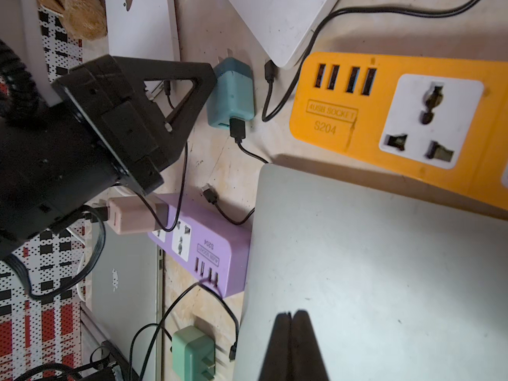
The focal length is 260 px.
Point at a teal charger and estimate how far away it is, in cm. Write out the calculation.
Position in the image: (232, 89)
Edges: (228, 57), (230, 118)
Size in pixels = sqrt((230 - 228)**2 + (118 - 57)**2) = 61 px
Real size ~ 4.8 cm
Distance from the camera = focal length * real size / size in pixels = 260 * 4.8 / 61 = 20.5 cm
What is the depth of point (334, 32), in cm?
17.9
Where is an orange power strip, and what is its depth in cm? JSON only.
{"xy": [397, 92], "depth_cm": 12.5}
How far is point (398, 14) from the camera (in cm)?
15.2
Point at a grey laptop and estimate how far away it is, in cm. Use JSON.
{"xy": [437, 300], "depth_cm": 12.8}
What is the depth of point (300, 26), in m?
0.182
